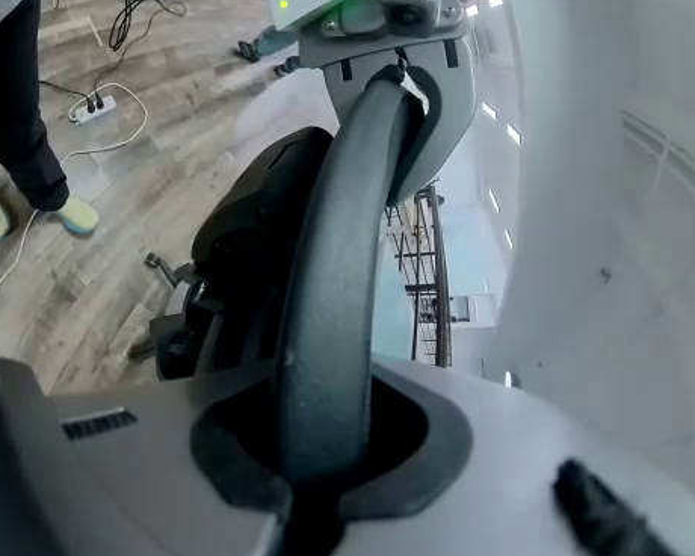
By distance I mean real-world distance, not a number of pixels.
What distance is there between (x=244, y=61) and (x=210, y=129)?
74.7 cm

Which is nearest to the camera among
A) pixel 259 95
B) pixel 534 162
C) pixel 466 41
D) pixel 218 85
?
pixel 466 41

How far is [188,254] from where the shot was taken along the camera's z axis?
98.0 centimetres

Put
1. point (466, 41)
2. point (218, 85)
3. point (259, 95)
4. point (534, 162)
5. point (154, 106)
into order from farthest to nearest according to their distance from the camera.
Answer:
point (534, 162)
point (259, 95)
point (218, 85)
point (154, 106)
point (466, 41)

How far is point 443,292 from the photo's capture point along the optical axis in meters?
1.912

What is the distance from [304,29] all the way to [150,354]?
120.4cm

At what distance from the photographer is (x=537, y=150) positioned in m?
1.954

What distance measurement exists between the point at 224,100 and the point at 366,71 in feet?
5.181

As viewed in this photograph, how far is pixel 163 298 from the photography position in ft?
2.863

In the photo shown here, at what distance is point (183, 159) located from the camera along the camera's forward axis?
0.898 m

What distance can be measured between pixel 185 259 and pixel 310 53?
115.5cm

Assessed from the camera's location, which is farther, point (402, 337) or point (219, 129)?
point (402, 337)

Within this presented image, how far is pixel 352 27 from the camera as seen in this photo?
86mm

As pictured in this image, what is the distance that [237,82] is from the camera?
1.123 meters

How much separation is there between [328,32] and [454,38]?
0.254 ft

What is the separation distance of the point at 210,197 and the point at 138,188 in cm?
39.6

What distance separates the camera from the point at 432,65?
94mm

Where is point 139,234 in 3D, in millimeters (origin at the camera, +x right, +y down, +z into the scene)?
(-893, -151, 757)

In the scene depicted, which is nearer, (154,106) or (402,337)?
(154,106)

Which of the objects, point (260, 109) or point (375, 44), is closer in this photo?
point (375, 44)

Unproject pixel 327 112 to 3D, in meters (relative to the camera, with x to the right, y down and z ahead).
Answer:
(-0.239, -1.990, 2.299)

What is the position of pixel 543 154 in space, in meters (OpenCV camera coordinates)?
(2.335, -1.341, 1.953)

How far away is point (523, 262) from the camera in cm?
324.6
